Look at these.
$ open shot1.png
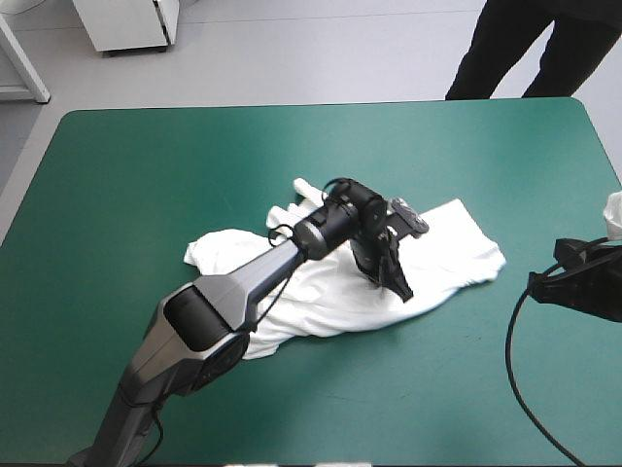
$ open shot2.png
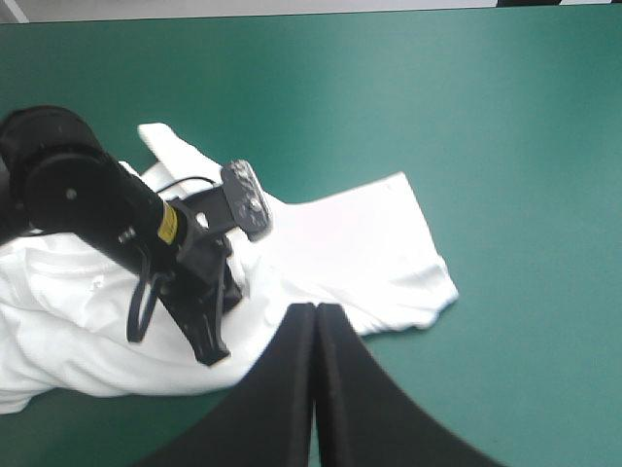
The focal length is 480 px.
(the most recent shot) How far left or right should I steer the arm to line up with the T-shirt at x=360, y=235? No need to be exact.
right by 2 in

